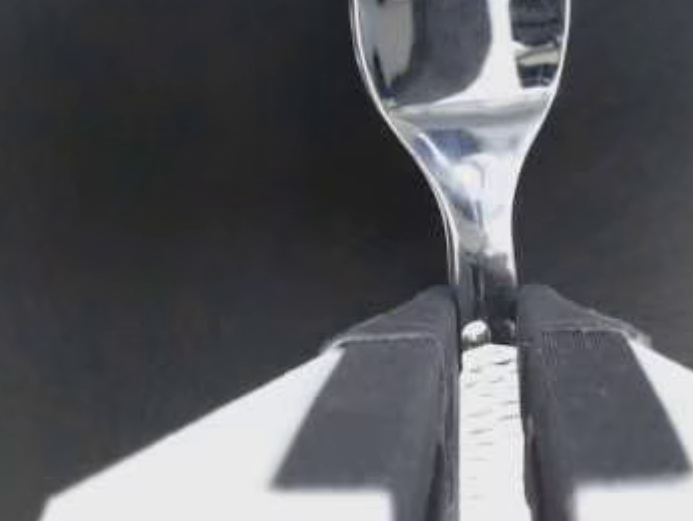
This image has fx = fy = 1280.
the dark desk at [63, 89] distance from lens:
171 millimetres.
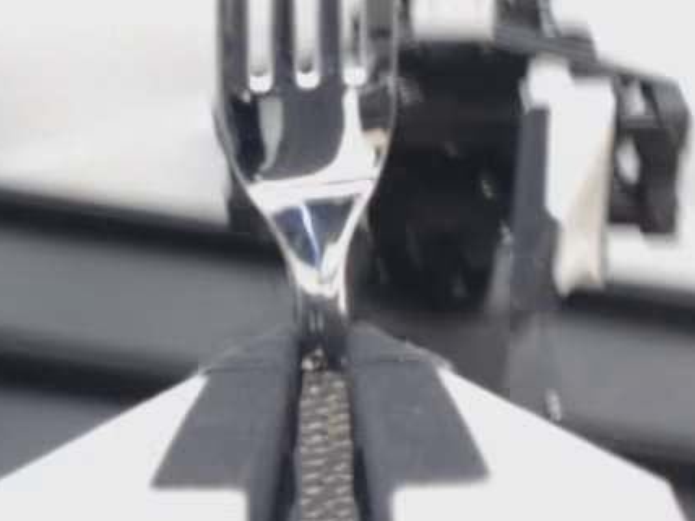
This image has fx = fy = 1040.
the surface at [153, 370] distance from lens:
656 millimetres.
